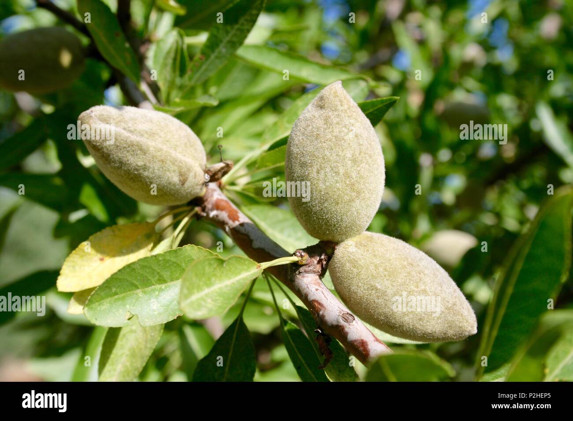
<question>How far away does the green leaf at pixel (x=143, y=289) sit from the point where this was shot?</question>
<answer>Maybe 17.2 centimetres.</answer>
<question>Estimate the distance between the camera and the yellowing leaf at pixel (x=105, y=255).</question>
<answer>Looks like 19.2 centimetres.</answer>
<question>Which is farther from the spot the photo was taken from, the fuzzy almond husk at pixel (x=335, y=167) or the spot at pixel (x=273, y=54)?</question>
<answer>The spot at pixel (x=273, y=54) is further.</answer>
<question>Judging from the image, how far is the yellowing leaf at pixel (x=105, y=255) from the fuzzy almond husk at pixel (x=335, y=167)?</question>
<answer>My estimate is 7.0 centimetres.</answer>
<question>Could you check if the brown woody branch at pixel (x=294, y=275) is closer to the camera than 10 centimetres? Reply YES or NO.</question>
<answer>NO</answer>
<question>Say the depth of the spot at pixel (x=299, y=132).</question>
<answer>17.3 centimetres.</answer>
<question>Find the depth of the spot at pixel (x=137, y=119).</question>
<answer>Estimated at 18.4 centimetres.</answer>
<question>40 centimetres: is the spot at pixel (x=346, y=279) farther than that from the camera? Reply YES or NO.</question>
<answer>NO</answer>
